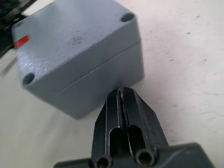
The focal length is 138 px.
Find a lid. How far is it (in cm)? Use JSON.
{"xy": [73, 35], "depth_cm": 7.6}
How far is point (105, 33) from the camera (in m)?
0.070
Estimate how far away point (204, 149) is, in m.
0.080
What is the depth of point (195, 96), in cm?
9.6
